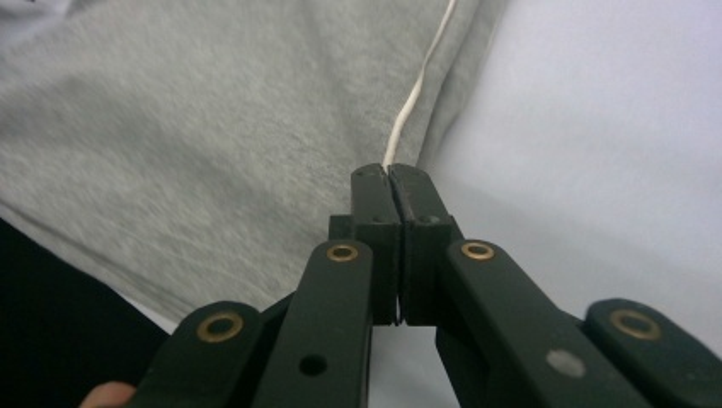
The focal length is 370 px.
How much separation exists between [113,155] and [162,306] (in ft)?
0.284

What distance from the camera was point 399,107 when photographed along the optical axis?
0.154 meters

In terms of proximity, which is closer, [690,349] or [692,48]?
[690,349]

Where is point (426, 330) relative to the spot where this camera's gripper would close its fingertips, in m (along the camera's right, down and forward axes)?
(0.012, 0.034, 0.007)

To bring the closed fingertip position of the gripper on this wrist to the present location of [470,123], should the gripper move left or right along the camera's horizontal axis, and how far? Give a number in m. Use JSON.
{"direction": "right", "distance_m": 0.036}

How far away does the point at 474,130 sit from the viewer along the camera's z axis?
149mm

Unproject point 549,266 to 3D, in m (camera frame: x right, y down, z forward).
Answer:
(0.062, 0.021, 0.122)

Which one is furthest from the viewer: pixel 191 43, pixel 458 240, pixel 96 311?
pixel 191 43

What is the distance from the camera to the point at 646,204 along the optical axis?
0.125 metres

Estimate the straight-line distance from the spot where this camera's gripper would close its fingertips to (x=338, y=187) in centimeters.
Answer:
3.5

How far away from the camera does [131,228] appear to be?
0.502 ft

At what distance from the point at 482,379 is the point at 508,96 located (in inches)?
4.92

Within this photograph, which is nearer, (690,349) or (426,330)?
(690,349)

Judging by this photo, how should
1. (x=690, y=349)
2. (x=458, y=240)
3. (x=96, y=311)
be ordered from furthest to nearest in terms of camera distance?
(x=96, y=311), (x=458, y=240), (x=690, y=349)

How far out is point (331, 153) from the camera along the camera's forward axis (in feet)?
0.489

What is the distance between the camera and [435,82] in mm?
158

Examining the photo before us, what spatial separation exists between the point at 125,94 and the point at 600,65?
0.220 meters

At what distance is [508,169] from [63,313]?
18.3 cm

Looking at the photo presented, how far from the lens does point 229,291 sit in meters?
0.130

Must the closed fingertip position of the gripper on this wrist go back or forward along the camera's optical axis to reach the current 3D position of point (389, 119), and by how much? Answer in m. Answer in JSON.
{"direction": "forward", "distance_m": 0.039}

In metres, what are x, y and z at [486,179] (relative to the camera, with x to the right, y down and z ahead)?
(0.047, -0.009, 0.139)

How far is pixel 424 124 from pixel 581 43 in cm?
8.0

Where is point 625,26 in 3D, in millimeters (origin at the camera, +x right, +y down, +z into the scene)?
(115, -77, 159)

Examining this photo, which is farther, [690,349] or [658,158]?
[658,158]

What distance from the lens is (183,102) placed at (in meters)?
0.176

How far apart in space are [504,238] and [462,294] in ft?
0.227

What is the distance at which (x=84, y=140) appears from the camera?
7.04 inches
